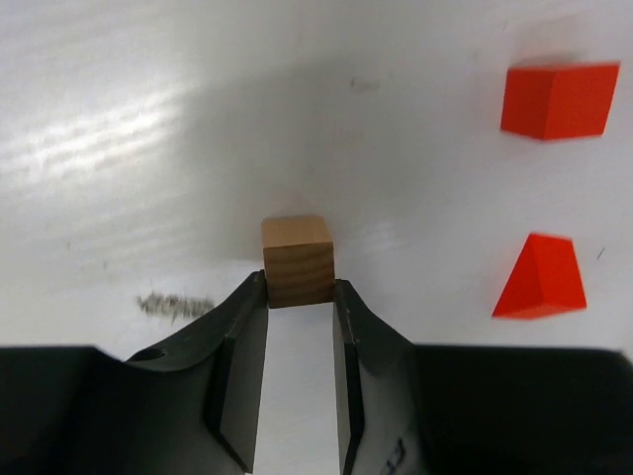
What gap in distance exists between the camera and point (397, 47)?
13.5 centimetres

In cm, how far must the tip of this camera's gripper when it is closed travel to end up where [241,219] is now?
3.4

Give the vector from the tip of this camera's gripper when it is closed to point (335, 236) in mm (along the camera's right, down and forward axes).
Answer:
(14, -19, 12)

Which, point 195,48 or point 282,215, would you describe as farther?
point 282,215

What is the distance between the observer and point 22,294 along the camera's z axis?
147 mm

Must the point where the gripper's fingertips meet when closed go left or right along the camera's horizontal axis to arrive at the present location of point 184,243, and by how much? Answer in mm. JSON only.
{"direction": "left", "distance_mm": 45}

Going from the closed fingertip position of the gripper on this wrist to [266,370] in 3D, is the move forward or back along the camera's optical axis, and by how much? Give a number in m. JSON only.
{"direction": "forward", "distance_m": 0.036}

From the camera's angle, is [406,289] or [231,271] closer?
[231,271]

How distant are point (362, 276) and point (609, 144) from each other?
122mm

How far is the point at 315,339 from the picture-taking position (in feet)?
0.601

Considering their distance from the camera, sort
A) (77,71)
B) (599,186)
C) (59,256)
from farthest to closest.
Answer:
(599,186), (59,256), (77,71)

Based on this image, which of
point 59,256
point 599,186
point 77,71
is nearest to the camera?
point 77,71

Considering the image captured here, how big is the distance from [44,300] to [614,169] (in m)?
0.249

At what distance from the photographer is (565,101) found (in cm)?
12.9

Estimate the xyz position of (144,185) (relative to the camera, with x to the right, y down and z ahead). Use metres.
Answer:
(-0.062, -0.020, 0.139)

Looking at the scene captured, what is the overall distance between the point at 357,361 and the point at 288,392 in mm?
135

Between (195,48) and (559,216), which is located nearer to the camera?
(195,48)

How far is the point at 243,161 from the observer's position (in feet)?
0.466

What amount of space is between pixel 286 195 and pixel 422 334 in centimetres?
10.2

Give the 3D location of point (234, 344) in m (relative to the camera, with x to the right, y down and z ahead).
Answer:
(-0.018, 0.023, 0.085)

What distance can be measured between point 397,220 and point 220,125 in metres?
0.080

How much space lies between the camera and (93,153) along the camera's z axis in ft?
0.431

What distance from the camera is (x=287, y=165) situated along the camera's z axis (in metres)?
0.146

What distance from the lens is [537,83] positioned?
13.2 centimetres

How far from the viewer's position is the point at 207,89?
0.130 meters

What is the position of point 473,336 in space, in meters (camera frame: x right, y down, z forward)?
(0.082, 0.050, 0.202)

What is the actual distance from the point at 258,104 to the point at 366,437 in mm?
111
